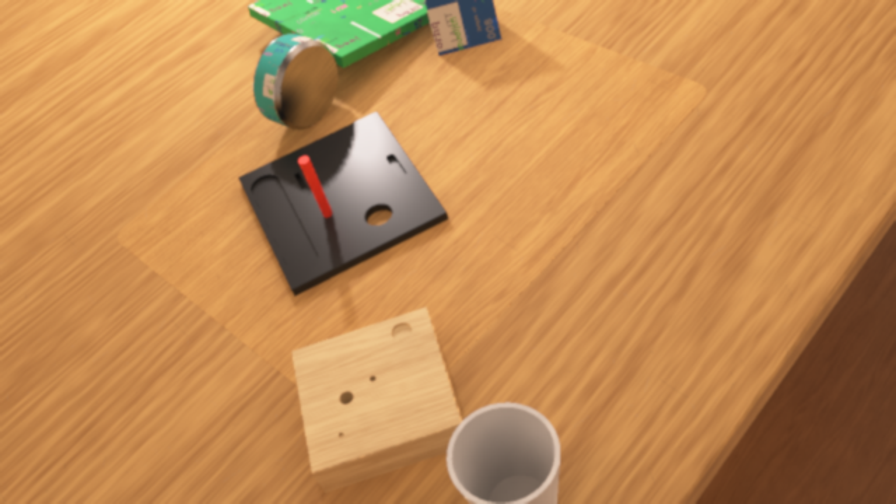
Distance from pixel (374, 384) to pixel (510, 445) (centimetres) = 11.2
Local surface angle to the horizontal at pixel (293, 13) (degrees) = 11
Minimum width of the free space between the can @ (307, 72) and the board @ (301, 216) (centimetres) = 2.0
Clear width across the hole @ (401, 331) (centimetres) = 1.6
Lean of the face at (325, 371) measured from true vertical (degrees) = 90
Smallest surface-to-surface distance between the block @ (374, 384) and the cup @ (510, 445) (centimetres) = 3.0
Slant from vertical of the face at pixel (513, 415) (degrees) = 9
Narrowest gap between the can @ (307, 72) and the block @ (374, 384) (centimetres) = 25.5
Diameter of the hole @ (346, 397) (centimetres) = 1.0
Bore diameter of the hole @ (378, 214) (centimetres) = 2.5
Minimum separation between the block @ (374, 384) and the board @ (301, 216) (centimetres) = 7.6
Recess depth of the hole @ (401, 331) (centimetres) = 0.3
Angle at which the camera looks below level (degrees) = 49
